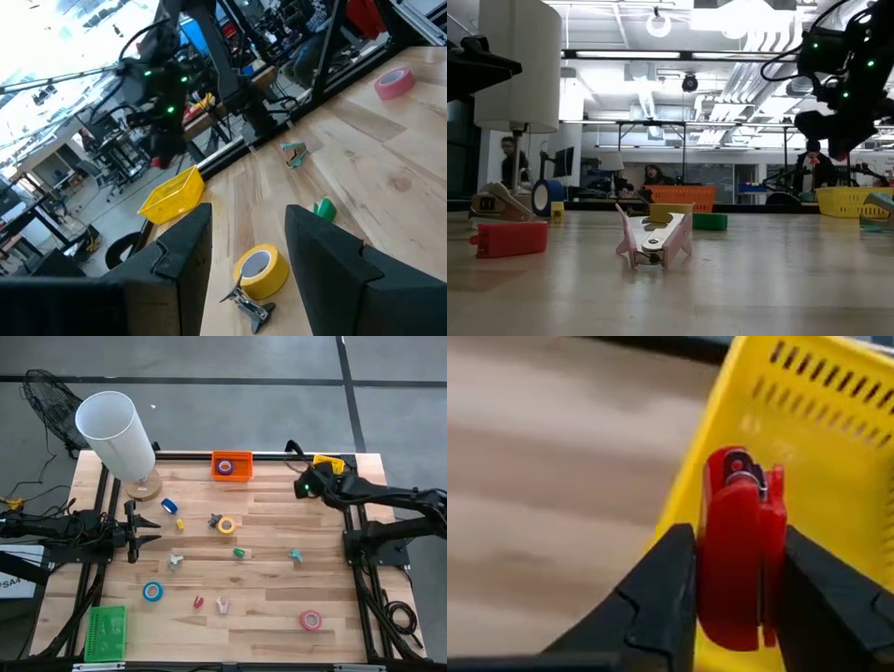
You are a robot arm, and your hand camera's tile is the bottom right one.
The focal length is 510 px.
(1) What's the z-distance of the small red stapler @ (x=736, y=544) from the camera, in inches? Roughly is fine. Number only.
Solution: 4
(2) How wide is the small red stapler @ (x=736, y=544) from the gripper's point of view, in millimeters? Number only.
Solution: 16
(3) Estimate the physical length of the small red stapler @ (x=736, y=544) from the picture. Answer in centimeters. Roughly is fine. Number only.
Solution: 4
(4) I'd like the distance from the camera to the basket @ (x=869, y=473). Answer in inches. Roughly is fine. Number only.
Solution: 10
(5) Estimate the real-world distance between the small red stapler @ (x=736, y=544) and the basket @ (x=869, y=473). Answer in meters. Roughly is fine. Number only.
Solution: 0.19
